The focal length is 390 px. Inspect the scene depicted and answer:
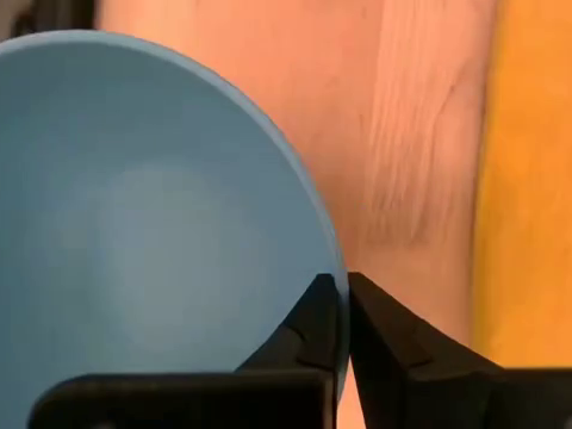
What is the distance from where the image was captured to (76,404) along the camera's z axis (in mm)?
36

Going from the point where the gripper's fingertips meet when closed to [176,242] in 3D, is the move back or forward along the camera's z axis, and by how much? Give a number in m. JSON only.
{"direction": "forward", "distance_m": 0.023}

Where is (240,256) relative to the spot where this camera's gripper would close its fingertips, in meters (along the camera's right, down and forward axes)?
(-0.029, -0.006, 0.019)

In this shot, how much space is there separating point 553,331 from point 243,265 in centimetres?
11.4

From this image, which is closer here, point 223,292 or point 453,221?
point 223,292

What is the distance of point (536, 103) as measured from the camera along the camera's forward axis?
13.4cm

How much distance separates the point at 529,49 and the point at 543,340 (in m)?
0.105

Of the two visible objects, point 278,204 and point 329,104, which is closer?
point 278,204

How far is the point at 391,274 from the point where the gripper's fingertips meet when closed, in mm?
63

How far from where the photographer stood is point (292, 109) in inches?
7.01

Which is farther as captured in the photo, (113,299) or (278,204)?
(113,299)

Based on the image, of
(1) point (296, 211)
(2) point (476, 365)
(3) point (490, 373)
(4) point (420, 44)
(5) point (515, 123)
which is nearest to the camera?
(3) point (490, 373)

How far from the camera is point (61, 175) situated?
127 mm

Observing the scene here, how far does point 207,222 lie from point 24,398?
84 mm

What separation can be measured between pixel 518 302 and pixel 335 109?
0.107 m

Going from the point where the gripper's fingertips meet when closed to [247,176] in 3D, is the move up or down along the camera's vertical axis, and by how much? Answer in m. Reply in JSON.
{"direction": "up", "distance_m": 0.032}

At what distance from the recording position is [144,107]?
113 mm

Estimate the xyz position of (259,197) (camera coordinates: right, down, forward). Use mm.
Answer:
(-8, -5, 120)

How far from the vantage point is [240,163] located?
11.7cm

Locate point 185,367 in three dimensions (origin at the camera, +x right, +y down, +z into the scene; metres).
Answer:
(-0.035, 0.053, 0.135)

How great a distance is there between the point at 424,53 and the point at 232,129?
0.317ft

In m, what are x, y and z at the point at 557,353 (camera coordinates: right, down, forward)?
(0.098, 0.050, 0.134)

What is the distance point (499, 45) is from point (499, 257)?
8.0 centimetres

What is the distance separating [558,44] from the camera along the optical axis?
0.428ft

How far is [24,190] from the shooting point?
0.126 metres

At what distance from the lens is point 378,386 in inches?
2.83

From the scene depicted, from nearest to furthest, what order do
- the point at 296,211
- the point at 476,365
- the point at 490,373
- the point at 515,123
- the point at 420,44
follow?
the point at 490,373
the point at 476,365
the point at 296,211
the point at 515,123
the point at 420,44
